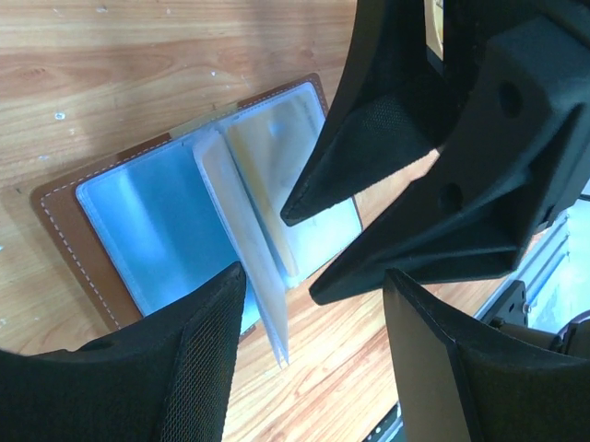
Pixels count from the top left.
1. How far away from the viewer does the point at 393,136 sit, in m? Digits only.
0.162
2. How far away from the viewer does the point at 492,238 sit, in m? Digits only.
0.135
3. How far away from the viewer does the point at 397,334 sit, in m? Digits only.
0.122
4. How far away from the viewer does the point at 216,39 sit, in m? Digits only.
0.189
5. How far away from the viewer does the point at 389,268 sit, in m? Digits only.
0.143
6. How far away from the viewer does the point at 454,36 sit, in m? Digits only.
0.120
